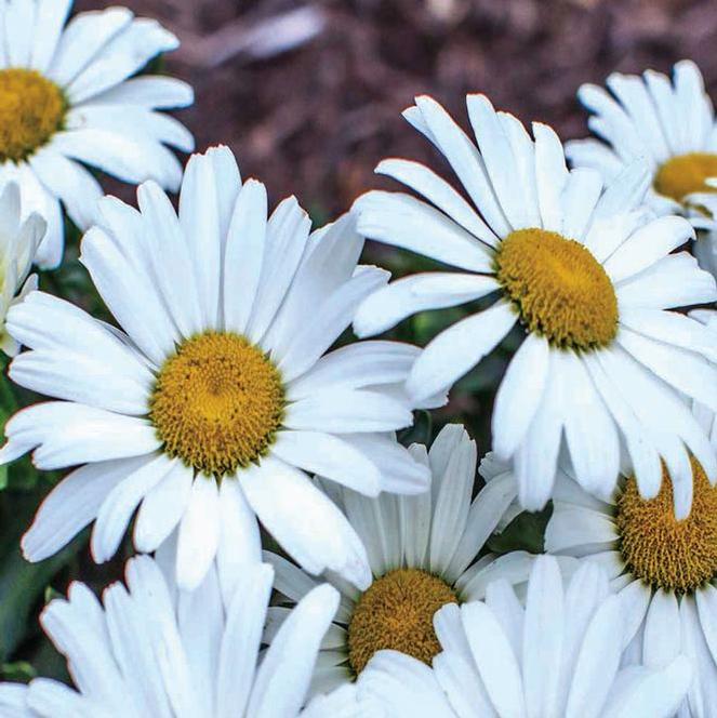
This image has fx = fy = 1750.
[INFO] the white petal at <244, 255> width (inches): 0.3
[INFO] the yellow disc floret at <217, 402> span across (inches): 1.0
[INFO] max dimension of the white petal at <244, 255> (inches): 1.1
